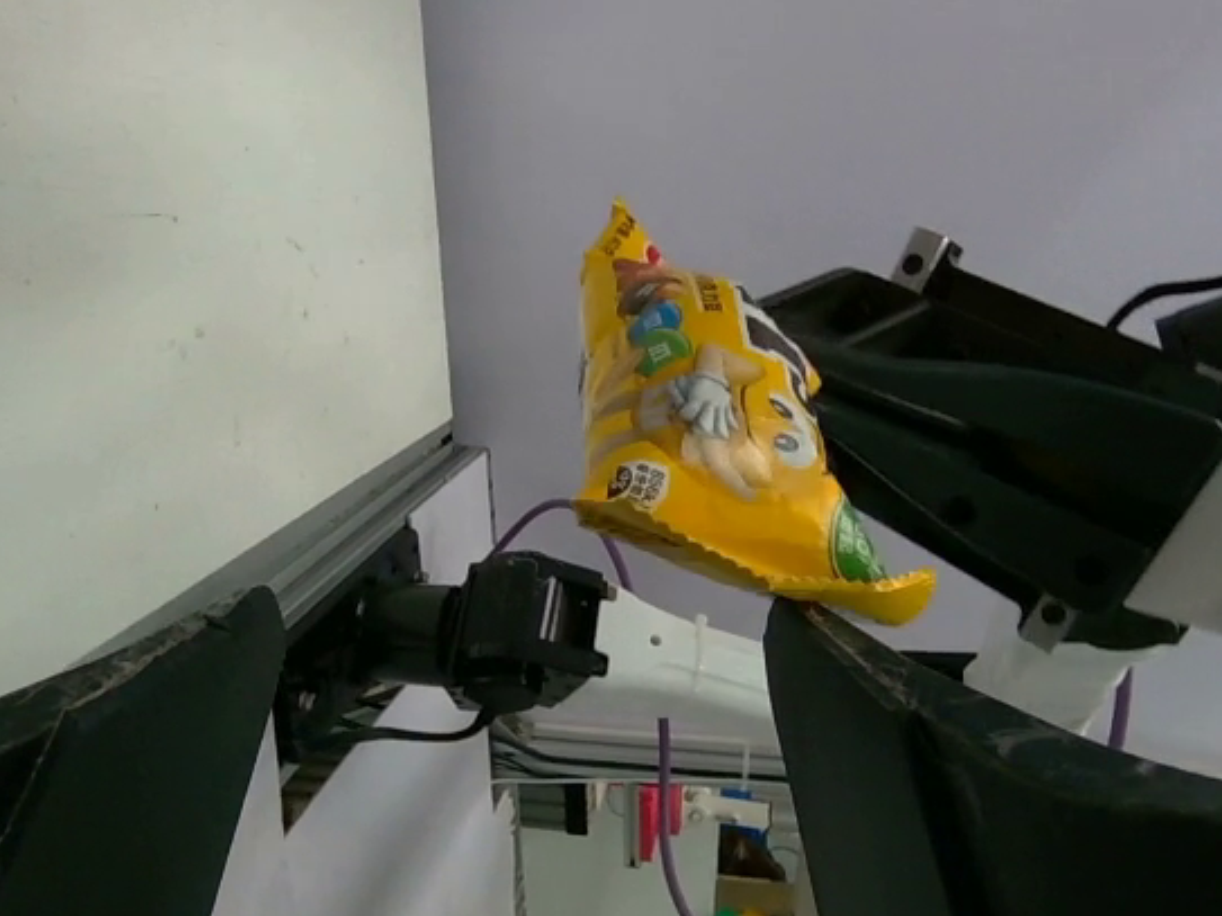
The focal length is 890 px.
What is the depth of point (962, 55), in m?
0.630
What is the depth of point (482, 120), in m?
0.708
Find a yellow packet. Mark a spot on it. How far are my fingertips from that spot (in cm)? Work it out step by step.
Where the fingertips would meet: at (518, 610), depth ≈ 14.9 cm
Yellow packet: at (710, 473), depth ≈ 14.0 cm
Forward = object depth - fingertip depth = 14.0 - 14.9 = -0.9 cm
Right of the fingertips ≈ 3.1 cm
Down from the fingertips ≈ -2.3 cm
Distance = √(forward² + right² + down²) = √((-0.9)² + 3.1² + (-2.3)²) = 4.0 cm
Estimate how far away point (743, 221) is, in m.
0.698
